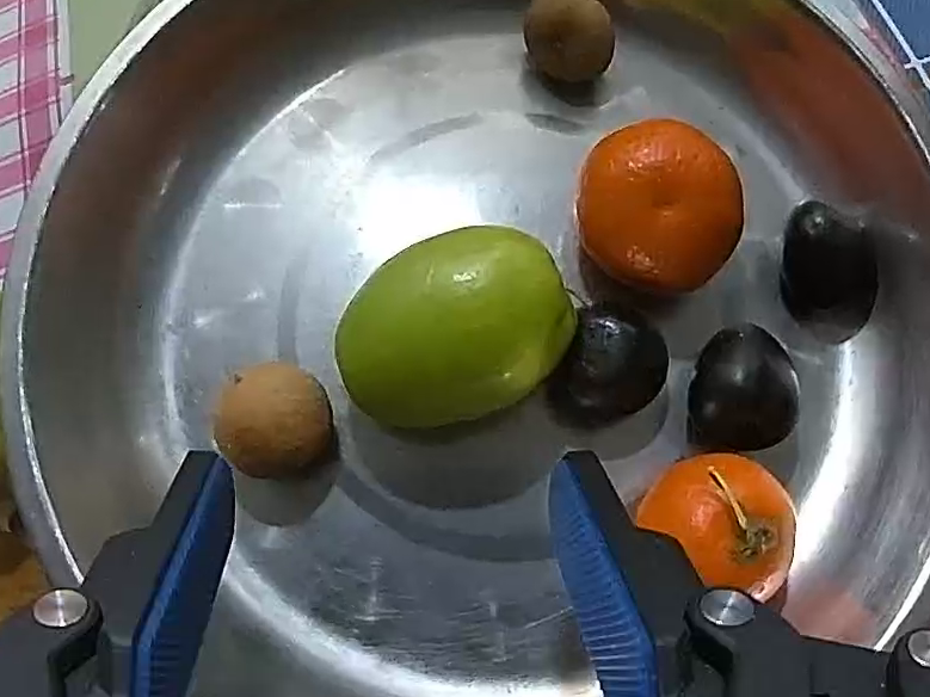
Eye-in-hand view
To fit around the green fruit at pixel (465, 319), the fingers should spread 49 mm.
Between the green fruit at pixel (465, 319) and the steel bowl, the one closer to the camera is the green fruit.
